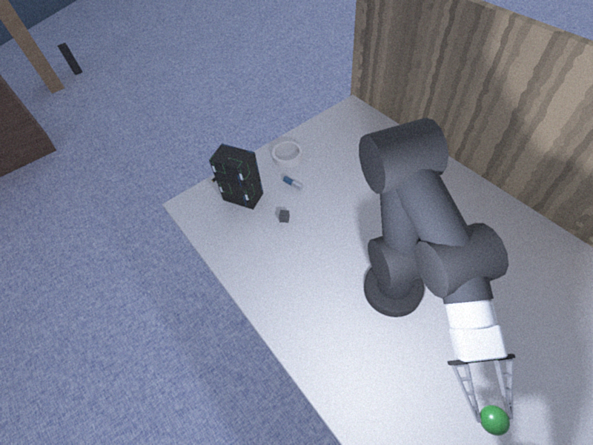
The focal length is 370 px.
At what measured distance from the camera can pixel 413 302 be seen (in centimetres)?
80.6

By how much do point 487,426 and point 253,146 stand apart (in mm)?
1847

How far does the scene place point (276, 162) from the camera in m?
1.111

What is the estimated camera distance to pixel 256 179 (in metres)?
0.986

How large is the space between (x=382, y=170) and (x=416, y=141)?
6.9 centimetres

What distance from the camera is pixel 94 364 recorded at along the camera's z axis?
147.5 centimetres

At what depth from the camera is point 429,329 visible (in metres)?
0.803

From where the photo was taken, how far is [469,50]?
2.861 ft

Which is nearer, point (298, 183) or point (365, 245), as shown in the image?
point (365, 245)

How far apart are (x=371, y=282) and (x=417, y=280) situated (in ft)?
0.338

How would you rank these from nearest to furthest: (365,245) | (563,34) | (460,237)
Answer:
(460,237)
(563,34)
(365,245)

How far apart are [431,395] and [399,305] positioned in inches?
7.21

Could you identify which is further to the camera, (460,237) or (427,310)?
(427,310)

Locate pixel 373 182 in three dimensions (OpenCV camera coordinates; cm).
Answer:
(13.0, -6.8, 62.0)

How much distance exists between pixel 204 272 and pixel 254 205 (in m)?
0.778

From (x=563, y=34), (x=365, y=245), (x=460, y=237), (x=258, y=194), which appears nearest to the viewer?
(x=460, y=237)

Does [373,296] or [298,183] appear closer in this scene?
[373,296]

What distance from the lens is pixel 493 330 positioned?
1.904ft

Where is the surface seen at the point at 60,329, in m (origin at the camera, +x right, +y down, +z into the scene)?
(-1.003, 0.455, 1.571)

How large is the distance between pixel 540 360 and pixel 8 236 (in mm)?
2281

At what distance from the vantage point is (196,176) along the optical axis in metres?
2.046

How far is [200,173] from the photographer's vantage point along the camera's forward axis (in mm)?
2061

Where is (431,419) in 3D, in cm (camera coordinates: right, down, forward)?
(25.6, 37.5, 70.4)
